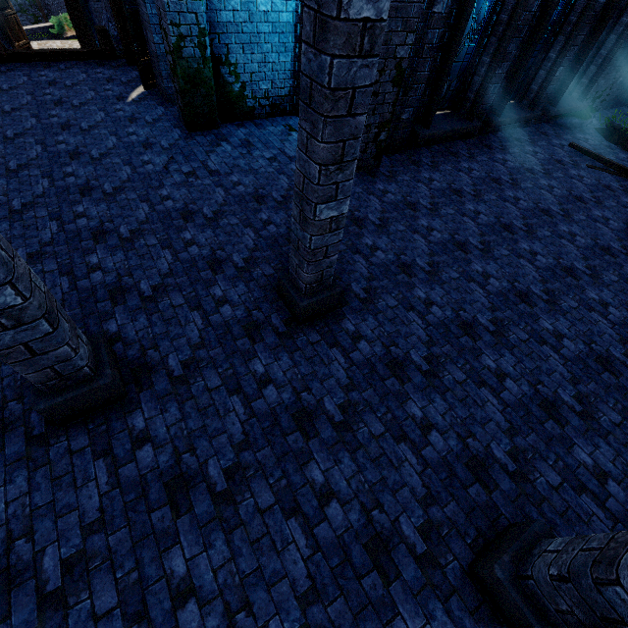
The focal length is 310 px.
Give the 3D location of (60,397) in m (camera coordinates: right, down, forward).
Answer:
(-2.58, 0.85, 3.20)

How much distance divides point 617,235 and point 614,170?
393 cm

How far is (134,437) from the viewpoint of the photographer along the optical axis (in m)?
3.51

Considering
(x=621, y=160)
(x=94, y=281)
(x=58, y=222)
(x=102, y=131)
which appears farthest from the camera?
(x=621, y=160)

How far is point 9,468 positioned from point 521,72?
13081 millimetres

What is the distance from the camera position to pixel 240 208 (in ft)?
20.7

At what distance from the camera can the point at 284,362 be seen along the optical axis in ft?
14.0

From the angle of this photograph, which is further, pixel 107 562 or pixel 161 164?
pixel 161 164

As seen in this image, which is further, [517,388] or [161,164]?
[161,164]

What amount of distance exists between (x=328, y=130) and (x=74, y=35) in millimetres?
34677

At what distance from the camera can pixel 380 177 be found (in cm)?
769

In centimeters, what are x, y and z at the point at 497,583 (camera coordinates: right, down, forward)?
(160, 234, 273)

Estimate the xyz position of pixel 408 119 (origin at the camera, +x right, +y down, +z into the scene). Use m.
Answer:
(2.38, -4.90, 7.91)

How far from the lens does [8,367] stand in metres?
3.85

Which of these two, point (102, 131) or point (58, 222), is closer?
point (58, 222)

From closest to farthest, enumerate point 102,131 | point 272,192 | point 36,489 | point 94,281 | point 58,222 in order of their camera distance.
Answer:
point 36,489
point 94,281
point 58,222
point 272,192
point 102,131

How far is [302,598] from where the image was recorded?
9.29 feet

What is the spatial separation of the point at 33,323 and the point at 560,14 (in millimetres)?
13686

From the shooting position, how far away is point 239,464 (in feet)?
11.3

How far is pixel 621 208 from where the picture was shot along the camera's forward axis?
26.1ft

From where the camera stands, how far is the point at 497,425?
4039mm

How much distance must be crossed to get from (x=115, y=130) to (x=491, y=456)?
10254 mm

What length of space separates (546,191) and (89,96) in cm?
1263
